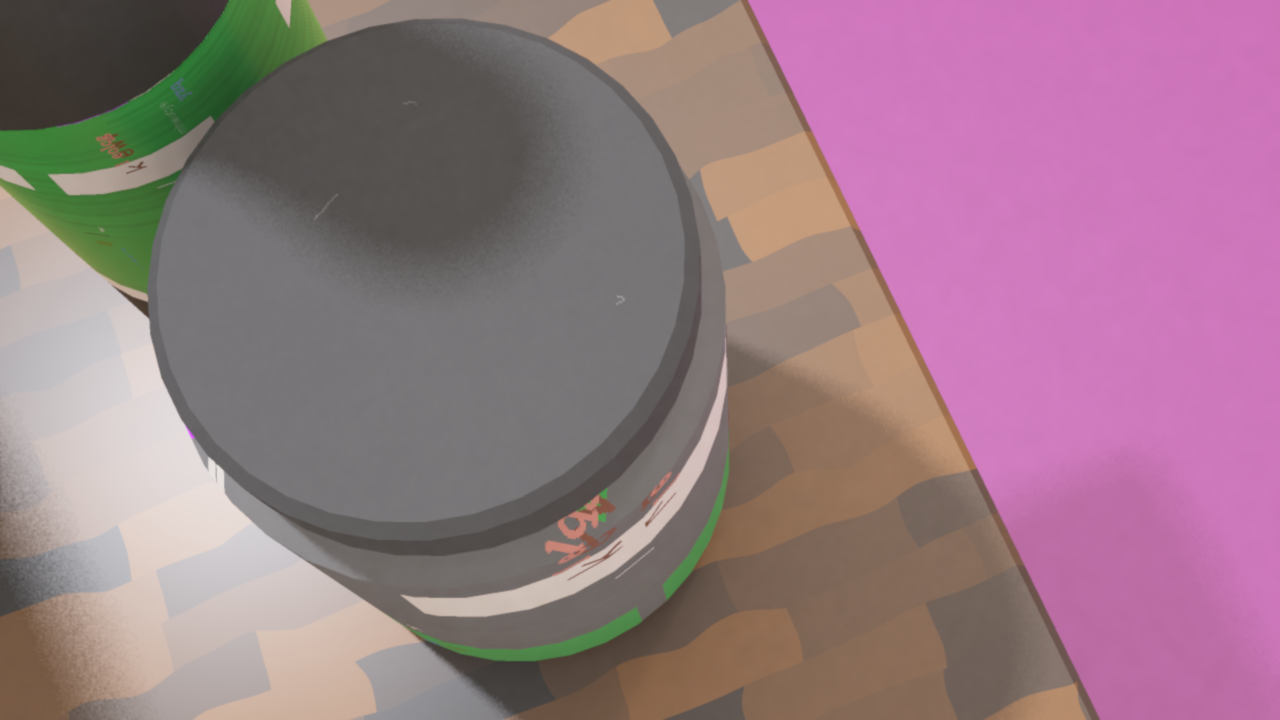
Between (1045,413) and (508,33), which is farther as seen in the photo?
(1045,413)

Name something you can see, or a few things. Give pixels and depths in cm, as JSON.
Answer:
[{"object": "jar", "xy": [453, 333], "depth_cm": 20.6}]

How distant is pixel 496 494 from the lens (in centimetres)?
19.9

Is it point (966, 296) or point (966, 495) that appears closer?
point (966, 495)

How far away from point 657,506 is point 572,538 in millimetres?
18

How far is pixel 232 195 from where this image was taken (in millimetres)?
214

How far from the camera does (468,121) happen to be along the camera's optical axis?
21.5 cm

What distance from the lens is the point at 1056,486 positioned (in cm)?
104.9

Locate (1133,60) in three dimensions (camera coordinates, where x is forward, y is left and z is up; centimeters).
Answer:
(114.0, -36.1, 21.9)

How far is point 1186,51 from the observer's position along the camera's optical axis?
114.0 cm

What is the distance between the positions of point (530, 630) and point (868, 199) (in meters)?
0.891

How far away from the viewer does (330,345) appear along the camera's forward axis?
0.206 metres

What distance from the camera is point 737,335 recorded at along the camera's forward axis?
0.323 metres

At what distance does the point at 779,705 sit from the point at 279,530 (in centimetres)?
12.0

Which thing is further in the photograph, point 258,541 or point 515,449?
point 258,541

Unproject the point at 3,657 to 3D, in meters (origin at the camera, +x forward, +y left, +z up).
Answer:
(0.312, 0.127, -0.060)

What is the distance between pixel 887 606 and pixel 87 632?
0.523 ft

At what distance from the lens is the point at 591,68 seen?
217mm
